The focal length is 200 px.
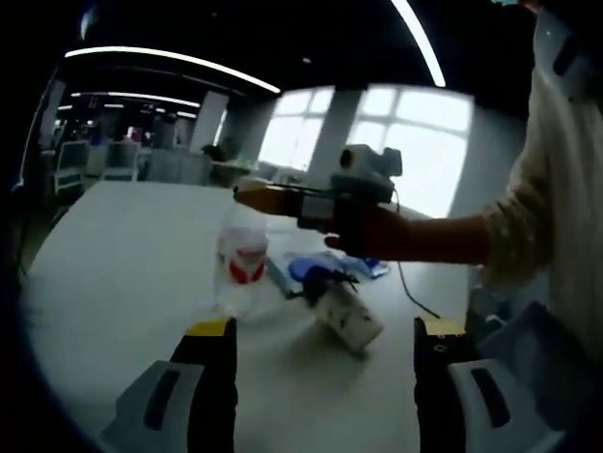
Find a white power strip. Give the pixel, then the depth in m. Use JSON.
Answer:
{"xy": [349, 319], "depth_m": 0.229}

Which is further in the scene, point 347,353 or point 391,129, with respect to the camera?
point 391,129

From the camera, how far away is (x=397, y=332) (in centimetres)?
28.6

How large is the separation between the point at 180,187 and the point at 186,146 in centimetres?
502.6

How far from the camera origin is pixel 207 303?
0.25m

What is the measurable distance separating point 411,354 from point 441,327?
233 millimetres

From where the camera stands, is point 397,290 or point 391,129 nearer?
point 397,290

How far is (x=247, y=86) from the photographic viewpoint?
4.30 m

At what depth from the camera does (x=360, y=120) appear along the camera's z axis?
277.4 centimetres

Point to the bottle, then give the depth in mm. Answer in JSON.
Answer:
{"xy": [242, 262], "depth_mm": 206}

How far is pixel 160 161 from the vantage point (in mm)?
1030

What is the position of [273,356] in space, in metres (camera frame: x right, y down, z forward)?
(-0.035, 0.148, 0.200)

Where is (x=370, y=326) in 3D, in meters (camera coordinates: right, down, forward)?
(0.081, 0.122, 0.217)

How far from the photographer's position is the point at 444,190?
6.447 feet

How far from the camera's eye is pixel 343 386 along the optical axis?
174 millimetres

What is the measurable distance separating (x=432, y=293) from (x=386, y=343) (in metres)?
0.32

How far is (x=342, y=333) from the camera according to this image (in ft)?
0.74

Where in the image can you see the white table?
(117, 257)

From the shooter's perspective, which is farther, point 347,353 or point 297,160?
point 297,160

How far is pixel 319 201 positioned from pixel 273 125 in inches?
184.51
